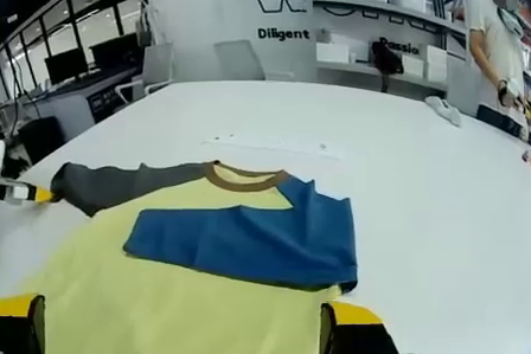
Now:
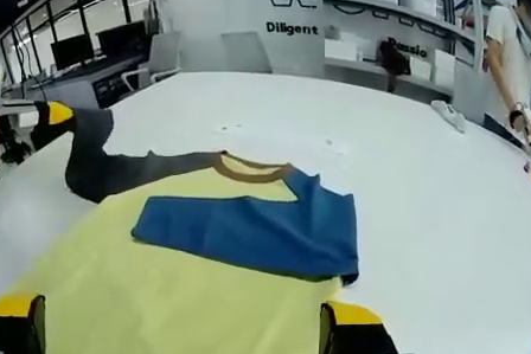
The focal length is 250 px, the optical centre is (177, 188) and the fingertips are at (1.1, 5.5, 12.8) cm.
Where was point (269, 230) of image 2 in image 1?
[263, 239]
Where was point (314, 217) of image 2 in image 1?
[310, 224]
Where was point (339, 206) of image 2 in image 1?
[336, 211]
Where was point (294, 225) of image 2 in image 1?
[289, 233]
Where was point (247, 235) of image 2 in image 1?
[241, 246]
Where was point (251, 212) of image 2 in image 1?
[245, 222]
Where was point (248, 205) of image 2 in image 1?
[241, 215]
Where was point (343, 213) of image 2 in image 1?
[339, 219]
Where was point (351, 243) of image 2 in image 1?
[349, 249]
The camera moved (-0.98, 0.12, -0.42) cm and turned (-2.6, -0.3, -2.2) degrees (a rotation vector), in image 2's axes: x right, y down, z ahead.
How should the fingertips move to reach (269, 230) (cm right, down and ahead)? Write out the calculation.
Match in image 1: (263, 239)
Lens distortion: small
Without the rotation = (263, 239) rotated by (2.6, 0.3, 2.2) degrees = (262, 231)
Parallax in x = 262 - 269 = -7 px, too small to triangulate
Depth by eye ~ 28.1 cm
Right of the camera ~ 10.9 cm
Down from the camera ~ 5.0 cm
Offset = (right, down, depth) - fingertips = (10.9, 5.0, 28.1) - (1.1, 5.5, 12.8) = (9.8, -0.5, 15.3) cm
Is that point where the fingertips would close? no
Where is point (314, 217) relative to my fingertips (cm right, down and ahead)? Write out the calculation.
Match in image 1: (310, 224)
Lens distortion: too large to triangulate
Depth by eye ~ 27.8 cm
Right of the camera ~ 17.1 cm
Down from the camera ~ 3.6 cm
Offset = (right, down, depth) - fingertips = (17.1, 3.6, 27.8) - (1.1, 5.5, 12.8) = (16.0, -1.9, 15.0) cm
Is that point where the fingertips would close? no
